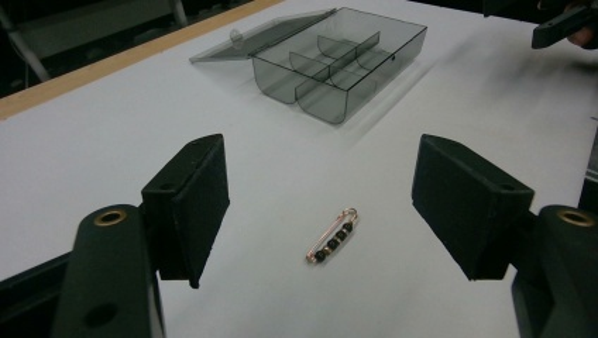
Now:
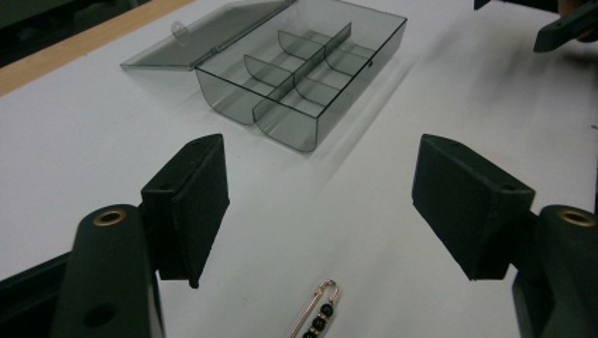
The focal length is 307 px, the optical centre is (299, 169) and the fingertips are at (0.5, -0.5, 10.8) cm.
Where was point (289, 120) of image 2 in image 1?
[325, 99]
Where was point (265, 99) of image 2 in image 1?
[307, 78]
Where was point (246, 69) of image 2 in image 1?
[290, 65]
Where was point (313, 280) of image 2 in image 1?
[337, 209]
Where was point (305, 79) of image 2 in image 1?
[340, 71]
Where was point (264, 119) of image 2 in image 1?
[304, 98]
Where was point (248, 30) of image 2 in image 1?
[295, 32]
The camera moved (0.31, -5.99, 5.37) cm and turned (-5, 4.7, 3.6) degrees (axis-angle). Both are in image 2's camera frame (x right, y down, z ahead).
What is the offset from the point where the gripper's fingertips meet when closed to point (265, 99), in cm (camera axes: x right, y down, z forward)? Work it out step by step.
Same point in image 1: (307, 78)
Lens distortion: small
Corrected for the turn = (307, 78) rotated by (5, -4.7, -3.6) degrees = (275, 48)
Parallax in y = 48 - 99 = -51 px
Pixels from centre = 48 - 169 = -121 px
Depth = (focal length × move down - pixels from centre × move ahead) / parallax = (307 × (-5.99) - (-121) × 5.37) / (-51) = (-1838.93 - (-649.77)) / (-51) = -1189.16 / (-51) = 23.3 cm
Right of the camera = (x - centre x) × depth / focal length = (265 - 299) × 23.3 / 307 = -2.6 cm
Down from the camera = (y - centre y) × depth / focal length = (99 - 169) × 23.3 / 307 = -5.3 cm
From the fingertips = (right, down, depth) - fingertips = (-2.6, -5.3, 23.3) - (0.5, -0.5, 10.8) = (-3.1, -4.8, 12.5) cm
Between the fingers? no
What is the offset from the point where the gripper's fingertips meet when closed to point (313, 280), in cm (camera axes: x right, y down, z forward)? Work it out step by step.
Same point in image 1: (337, 209)
Lens distortion: small
Corrected for the turn = (337, 209) rotated by (5, -4.7, -3.6) degrees = (313, 180)
Parallax in y = 180 - 280 = -100 px
Pixels from centre = 180 - 169 = 11 px
Depth = (focal length × move down - pixels from centre × move ahead) / parallax = (307 × (-5.99) - 11 × 5.37) / (-100) = (-1838.93 - 59.07) / (-100) = -1898 / (-100) = 19.0 cm
Right of the camera = (x - centre x) × depth / focal length = (313 - 299) × 19.0 / 307 = 0.9 cm
Down from the camera = (y - centre y) × depth / focal length = (280 - 169) × 19.0 / 307 = 6.9 cm
From the fingertips = (right, down, depth) - fingertips = (0.9, 6.9, 19.0) - (0.5, -0.5, 10.8) = (0.4, 7.4, 8.2) cm
Between the fingers? no
